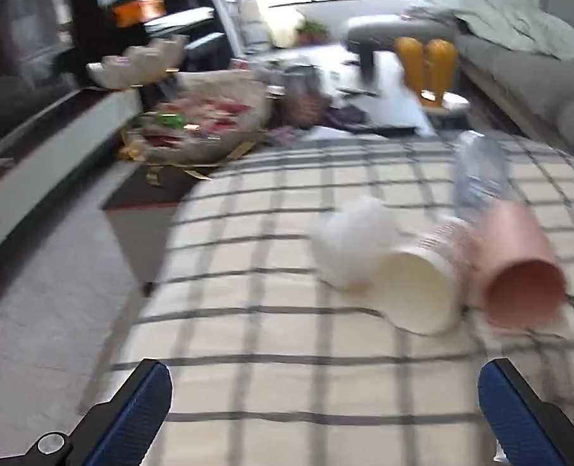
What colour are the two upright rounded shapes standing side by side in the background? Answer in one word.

Orange

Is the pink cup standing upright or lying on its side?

lying on its side

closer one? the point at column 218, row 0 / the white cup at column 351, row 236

The white cup at column 351, row 236 is nearer.

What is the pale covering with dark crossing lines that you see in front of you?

It is a checked tablecloth.

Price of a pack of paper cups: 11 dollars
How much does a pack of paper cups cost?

11 dollars

